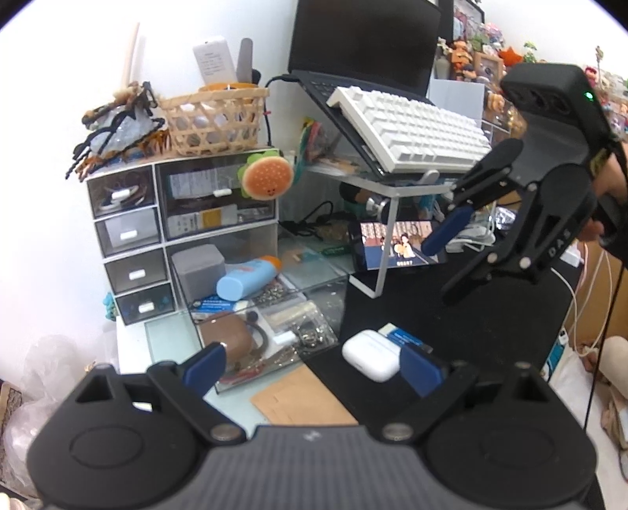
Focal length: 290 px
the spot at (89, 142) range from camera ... 229 mm
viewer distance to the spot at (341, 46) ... 400 mm
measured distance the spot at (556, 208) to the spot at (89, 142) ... 412 mm
